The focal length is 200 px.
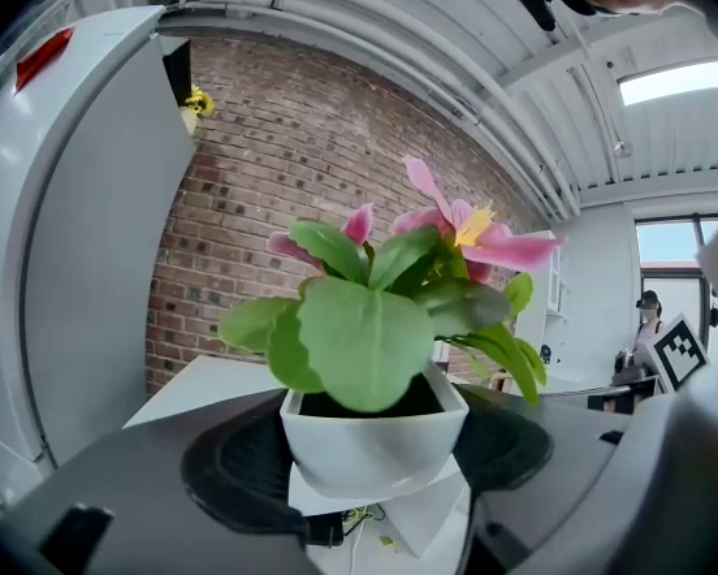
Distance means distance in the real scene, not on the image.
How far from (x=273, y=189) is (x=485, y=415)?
2.984 feet

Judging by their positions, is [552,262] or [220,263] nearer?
[220,263]

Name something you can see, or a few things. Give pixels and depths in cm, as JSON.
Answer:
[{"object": "pot", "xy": [372, 442], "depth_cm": 6.1}]

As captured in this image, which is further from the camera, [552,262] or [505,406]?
[552,262]

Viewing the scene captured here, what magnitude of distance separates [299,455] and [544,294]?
183.5 cm

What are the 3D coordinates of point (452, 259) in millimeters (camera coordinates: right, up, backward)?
(46, 14, -90)

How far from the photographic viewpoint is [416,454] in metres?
0.061

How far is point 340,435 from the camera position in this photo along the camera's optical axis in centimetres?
6.1

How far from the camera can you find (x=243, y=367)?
64.6cm

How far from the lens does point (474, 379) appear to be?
124.4cm

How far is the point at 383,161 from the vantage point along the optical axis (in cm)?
93.2

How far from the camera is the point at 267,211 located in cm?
72.9

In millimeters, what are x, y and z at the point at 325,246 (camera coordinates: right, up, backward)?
(-16, 20, -93)

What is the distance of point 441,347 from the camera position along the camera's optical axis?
2.430 feet

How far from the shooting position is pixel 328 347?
6.4cm

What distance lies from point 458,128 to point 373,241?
1321mm

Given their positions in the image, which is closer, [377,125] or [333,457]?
[333,457]

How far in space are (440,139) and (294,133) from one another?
98.4cm
